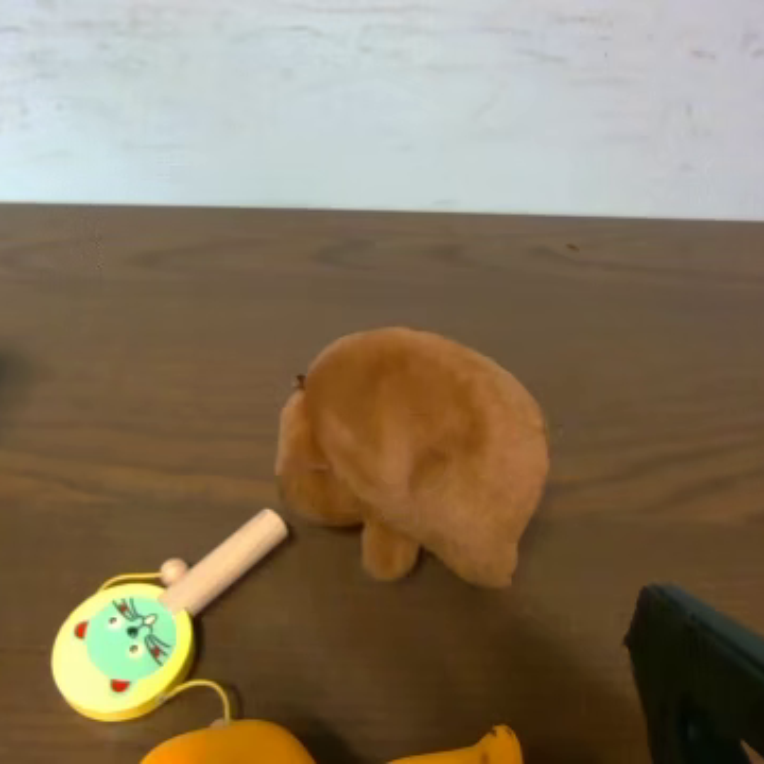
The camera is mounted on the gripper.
The plush at x=414, y=444 measures 10.4 cm across.
Relative to the camera, the plush at x=414, y=444 sits at a depth of 24.5 cm.
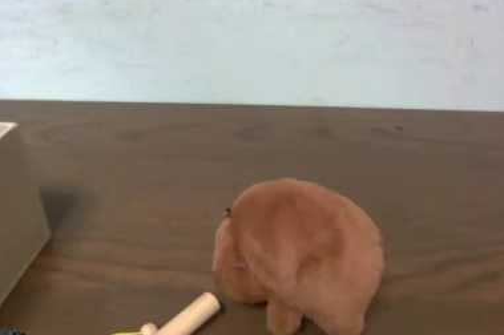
Relative to the camera, the plush at x=299, y=251 sits at a depth of 24.6 cm.
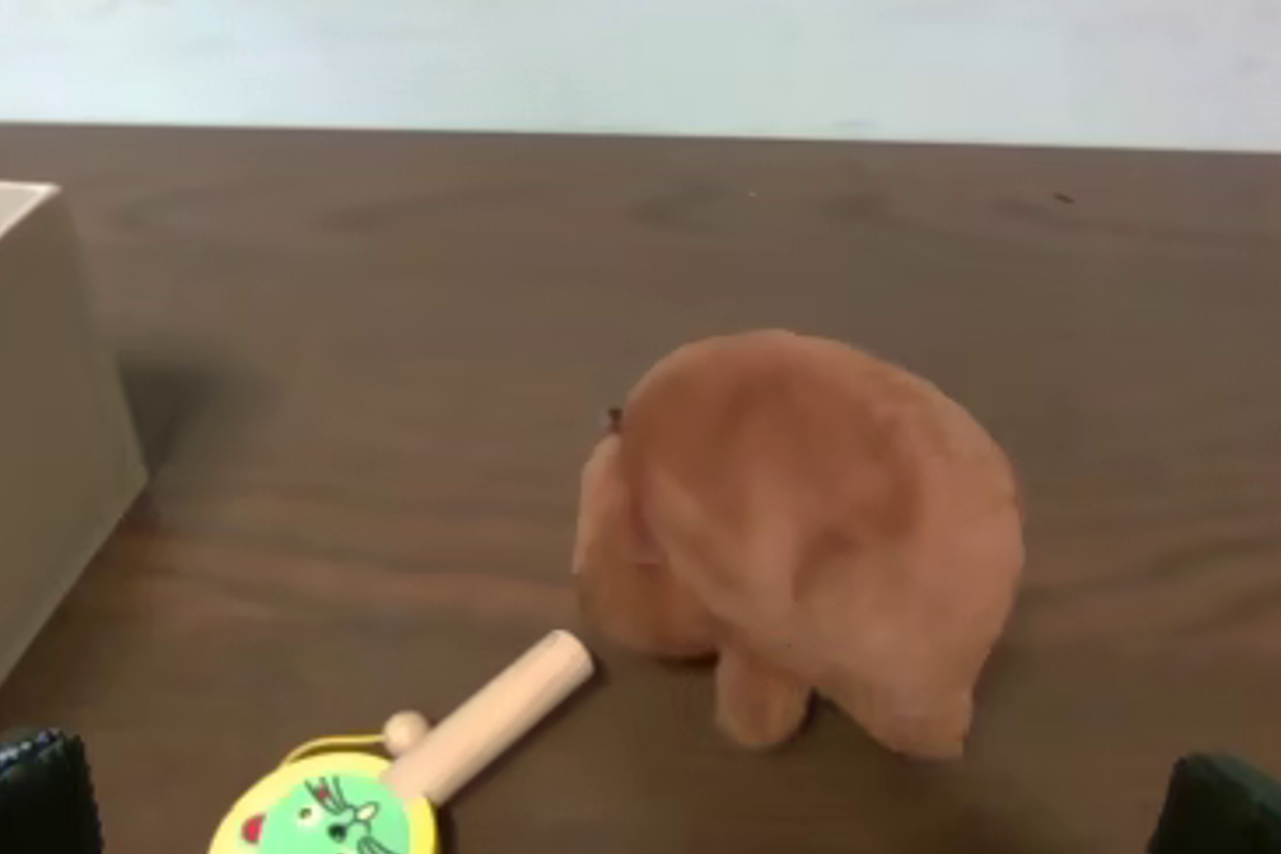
Relative to the camera, the plush at x=803, y=512 sits at a depth of 24.6 cm.
